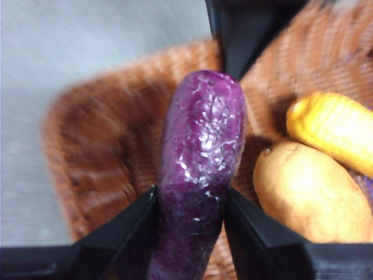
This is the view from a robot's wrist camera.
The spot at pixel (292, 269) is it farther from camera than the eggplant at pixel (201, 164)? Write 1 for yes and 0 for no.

0

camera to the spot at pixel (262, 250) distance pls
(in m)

Roughly 0.08 m from the viewpoint.

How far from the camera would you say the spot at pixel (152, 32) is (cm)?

Roughly 33 cm from the viewpoint.

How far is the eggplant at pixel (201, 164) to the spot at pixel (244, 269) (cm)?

That's roughly 4 cm.

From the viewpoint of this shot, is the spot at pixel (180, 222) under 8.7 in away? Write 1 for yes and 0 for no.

1

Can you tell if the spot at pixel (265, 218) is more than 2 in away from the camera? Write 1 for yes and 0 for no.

1

